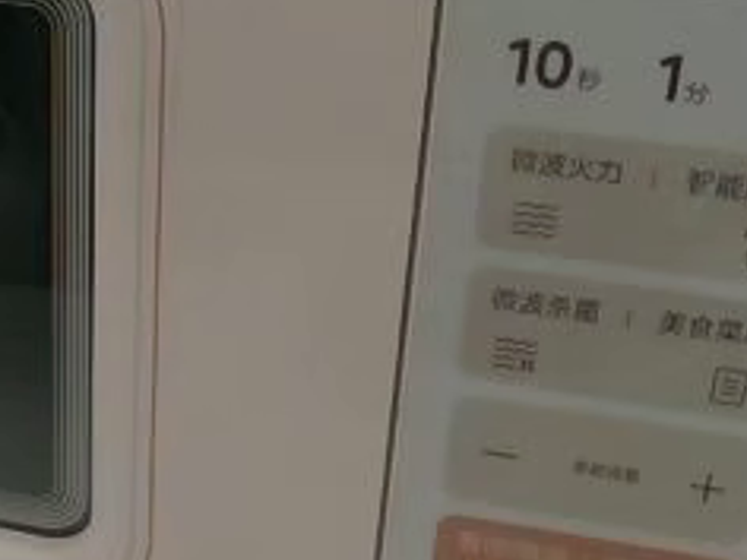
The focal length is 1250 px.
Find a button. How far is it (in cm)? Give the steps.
Location: (710, 213)
Edge pixels: (647, 266), (662, 147)
Apparent size = √((662 - 647)² + (266 - 147)²) = 120 px
True size ≈ 2.1 cm
Distance from the camera = focal length · true size / apparent size = 1250 · 2.1 / 120 = 21.9 cm
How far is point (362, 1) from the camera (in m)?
0.216
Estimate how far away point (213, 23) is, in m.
0.224
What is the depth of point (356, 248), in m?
0.233
